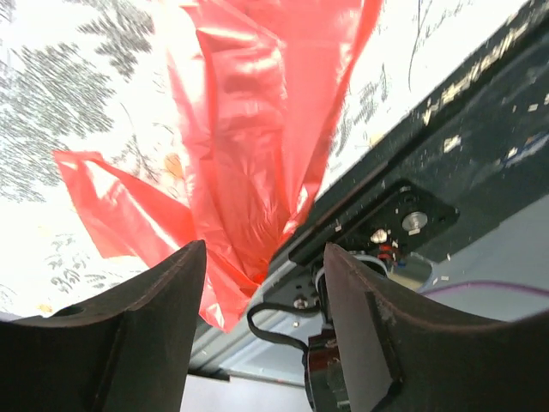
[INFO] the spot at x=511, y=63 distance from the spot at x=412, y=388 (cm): 21
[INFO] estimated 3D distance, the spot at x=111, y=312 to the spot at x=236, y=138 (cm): 15
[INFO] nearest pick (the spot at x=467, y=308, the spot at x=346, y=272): spot at x=346, y=272
